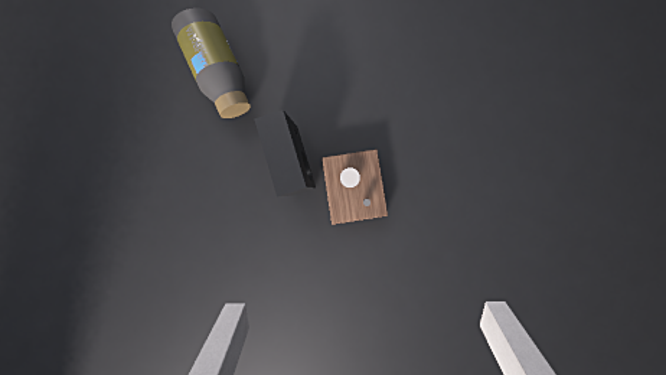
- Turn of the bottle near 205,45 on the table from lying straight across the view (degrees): 64
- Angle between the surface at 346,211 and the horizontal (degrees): 0
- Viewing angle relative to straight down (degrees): 4
